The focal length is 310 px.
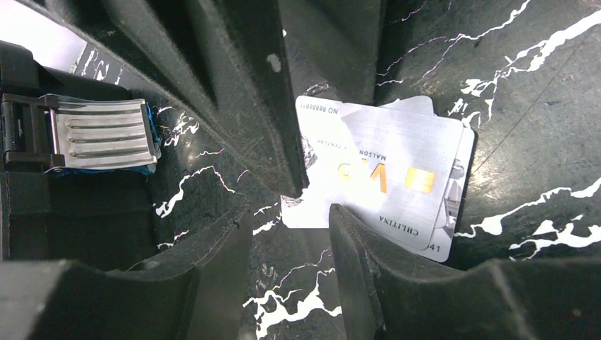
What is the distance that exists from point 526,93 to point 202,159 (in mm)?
203

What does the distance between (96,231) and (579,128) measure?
29.2 centimetres

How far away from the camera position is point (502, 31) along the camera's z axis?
0.112 metres

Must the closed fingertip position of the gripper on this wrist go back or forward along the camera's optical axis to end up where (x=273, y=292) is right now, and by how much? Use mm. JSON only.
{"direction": "forward", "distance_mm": 38}

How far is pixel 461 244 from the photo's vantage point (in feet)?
0.395

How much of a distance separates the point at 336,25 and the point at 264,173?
76mm

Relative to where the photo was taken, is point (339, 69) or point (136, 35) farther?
point (339, 69)

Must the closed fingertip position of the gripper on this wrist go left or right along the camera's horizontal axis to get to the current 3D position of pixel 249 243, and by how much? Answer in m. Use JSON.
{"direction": "left", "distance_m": 0.018}

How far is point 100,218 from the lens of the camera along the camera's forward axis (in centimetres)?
24.6

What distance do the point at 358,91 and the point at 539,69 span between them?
0.220ft

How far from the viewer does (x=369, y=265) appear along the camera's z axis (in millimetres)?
76

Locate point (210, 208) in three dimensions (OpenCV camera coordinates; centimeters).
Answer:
(-6.3, 2.7, 23.0)

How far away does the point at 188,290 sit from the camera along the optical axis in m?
0.062

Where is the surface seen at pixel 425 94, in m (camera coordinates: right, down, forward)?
(0.056, -0.033, 0.130)

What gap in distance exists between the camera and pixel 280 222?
0.184m

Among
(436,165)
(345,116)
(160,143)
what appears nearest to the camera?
(436,165)

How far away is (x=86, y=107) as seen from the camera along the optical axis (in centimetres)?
25.6

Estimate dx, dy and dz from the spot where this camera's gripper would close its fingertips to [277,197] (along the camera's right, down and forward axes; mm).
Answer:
(-8, -3, 37)

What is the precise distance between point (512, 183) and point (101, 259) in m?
0.268

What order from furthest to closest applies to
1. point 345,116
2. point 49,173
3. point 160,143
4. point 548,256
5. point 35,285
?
1. point 160,143
2. point 49,173
3. point 345,116
4. point 548,256
5. point 35,285

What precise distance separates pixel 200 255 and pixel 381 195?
8.6 centimetres

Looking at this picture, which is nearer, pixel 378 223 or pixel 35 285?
pixel 35 285

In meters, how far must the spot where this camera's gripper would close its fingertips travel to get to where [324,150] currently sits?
0.035

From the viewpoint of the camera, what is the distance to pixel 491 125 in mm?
114

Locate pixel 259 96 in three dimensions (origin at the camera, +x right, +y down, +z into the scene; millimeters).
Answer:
(-9, -19, 76)

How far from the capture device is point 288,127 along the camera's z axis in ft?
0.275
